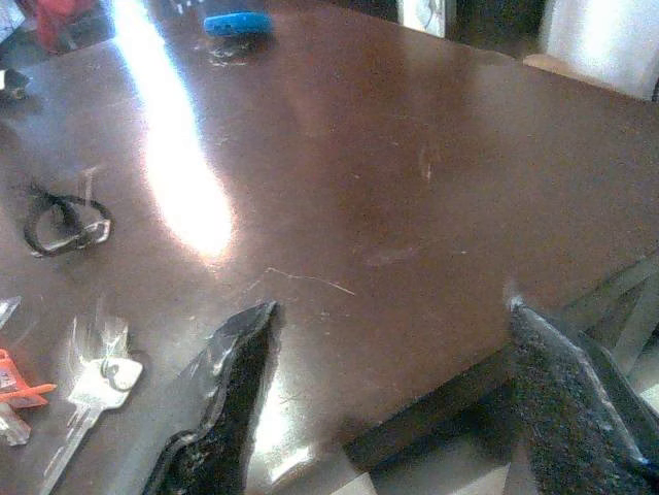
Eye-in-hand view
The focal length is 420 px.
Looking through the camera, pixel <331, 324> is about 17.2 cm away.
Seen from the camera, pixel <356, 307> lies further off than pixel <257, 329> by about 8.0 cm.
Looking through the camera, pixel <627, 34> is about 86.8 cm away.
